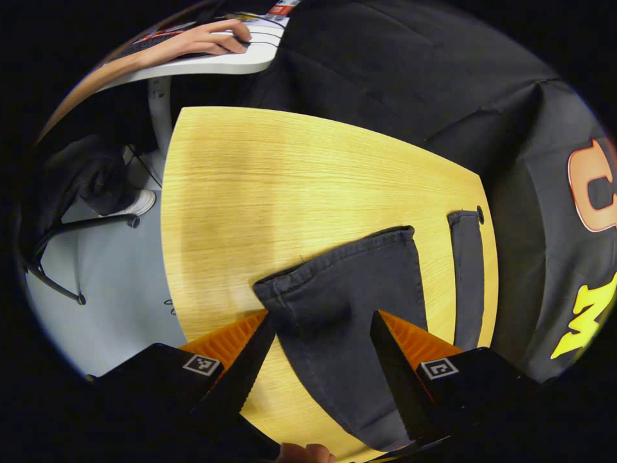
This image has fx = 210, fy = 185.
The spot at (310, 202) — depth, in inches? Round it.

Roughly 7 inches.

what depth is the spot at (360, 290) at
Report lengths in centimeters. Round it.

It's about 19 centimeters away.

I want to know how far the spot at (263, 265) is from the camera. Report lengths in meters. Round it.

Close to 0.16 meters.

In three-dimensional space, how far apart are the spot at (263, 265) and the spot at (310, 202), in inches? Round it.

Estimated: 3 inches.

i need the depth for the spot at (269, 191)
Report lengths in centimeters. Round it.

Estimated at 17 centimeters.

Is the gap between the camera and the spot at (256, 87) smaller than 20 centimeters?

No.

